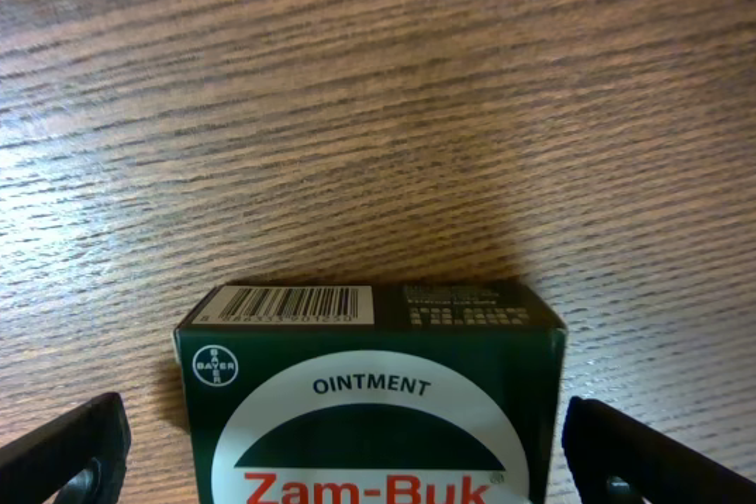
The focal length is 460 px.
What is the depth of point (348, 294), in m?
0.09
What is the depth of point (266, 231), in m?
0.10
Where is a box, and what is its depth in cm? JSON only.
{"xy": [372, 390], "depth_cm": 7.5}
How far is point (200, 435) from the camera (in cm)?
7.8
